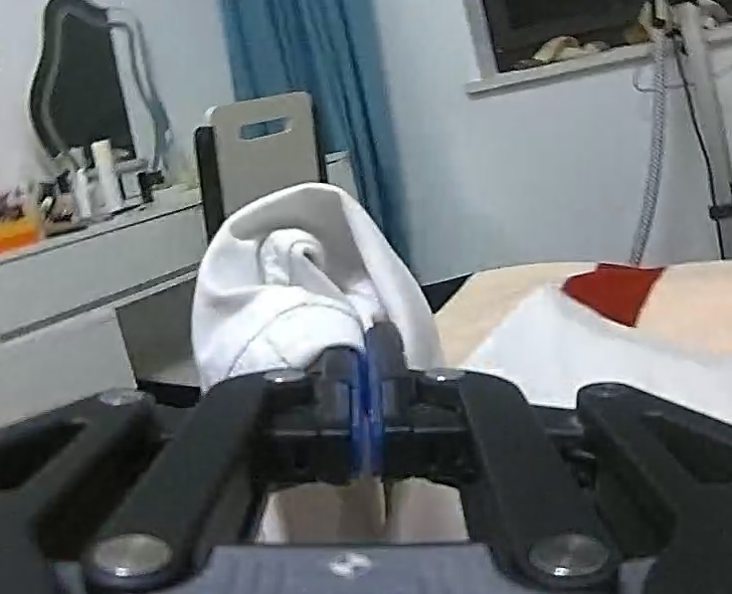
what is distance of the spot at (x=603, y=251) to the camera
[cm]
Approx. 179 centimeters.
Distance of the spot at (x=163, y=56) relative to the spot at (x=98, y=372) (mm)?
Approx. 1000 millimeters.
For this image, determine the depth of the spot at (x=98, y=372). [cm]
Approx. 128 centimeters.
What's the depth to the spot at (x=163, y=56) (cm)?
Approx. 189 centimeters.
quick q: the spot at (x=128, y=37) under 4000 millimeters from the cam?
Yes.
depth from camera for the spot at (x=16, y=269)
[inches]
Approx. 46 inches.
